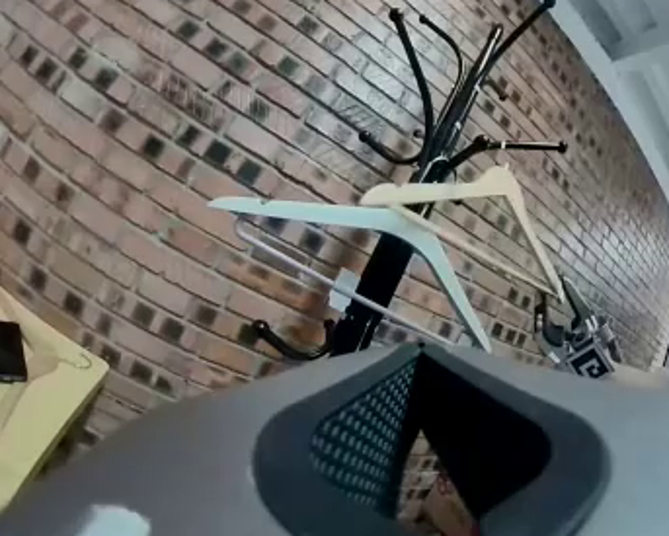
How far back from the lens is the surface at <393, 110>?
63.3cm.

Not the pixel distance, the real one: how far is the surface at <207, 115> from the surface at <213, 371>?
52.0cm.

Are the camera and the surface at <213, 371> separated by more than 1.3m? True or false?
False.

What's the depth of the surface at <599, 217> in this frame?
91.8cm.

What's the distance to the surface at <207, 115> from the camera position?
54.7cm.

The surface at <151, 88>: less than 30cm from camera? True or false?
False.

